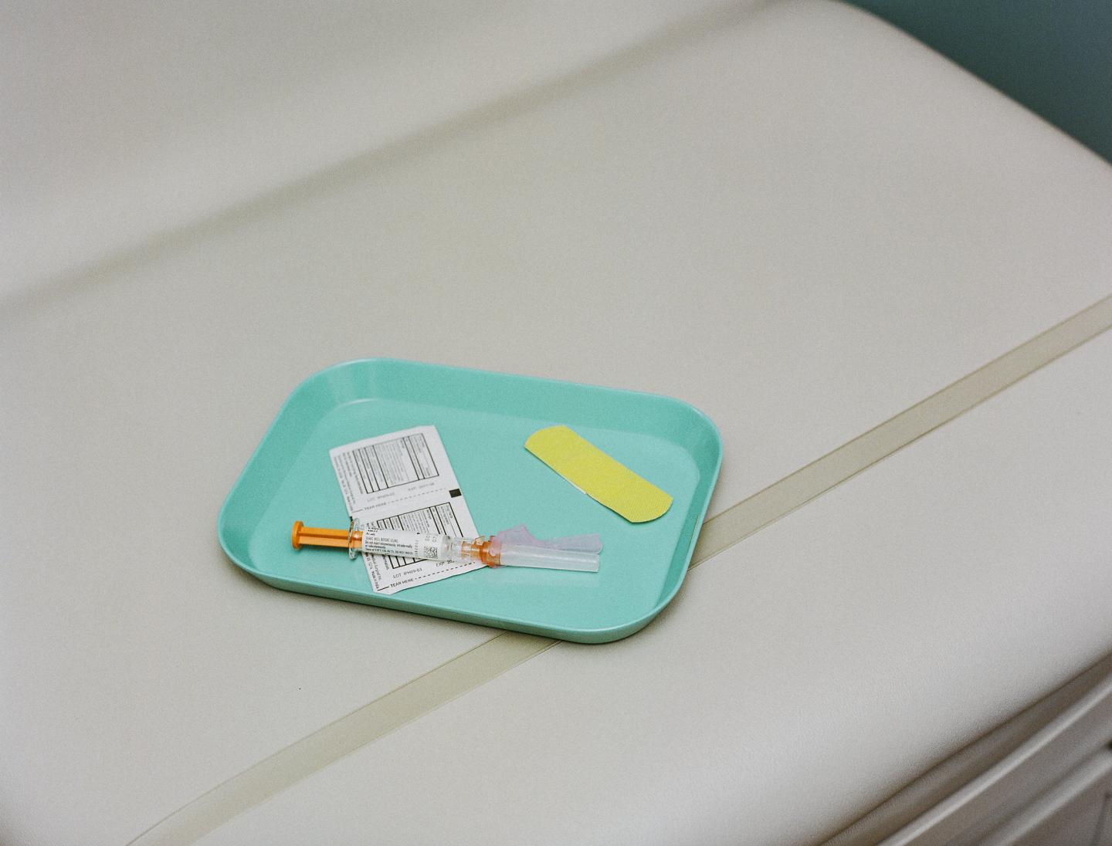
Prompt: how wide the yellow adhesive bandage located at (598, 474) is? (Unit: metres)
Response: 0.019 metres

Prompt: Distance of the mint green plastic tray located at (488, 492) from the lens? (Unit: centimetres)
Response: 68.9 centimetres

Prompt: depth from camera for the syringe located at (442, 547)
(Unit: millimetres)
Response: 654 millimetres

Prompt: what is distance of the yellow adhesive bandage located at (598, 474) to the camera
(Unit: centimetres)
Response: 69.1 centimetres

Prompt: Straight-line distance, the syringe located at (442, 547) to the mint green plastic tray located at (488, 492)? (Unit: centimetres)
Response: 4.4 centimetres

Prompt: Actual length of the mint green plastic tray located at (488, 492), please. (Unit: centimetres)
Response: 19.9 centimetres

